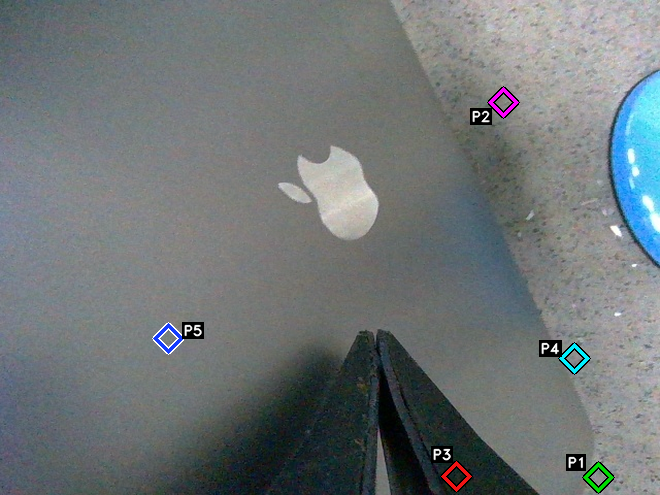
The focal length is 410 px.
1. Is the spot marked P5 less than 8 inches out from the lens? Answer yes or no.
Yes
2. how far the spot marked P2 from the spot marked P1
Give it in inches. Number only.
8.0
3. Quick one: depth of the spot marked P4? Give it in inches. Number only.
8.4
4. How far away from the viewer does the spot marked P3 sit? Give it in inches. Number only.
2.3
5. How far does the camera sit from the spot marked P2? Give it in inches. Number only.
8.9
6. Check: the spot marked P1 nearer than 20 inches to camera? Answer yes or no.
Yes
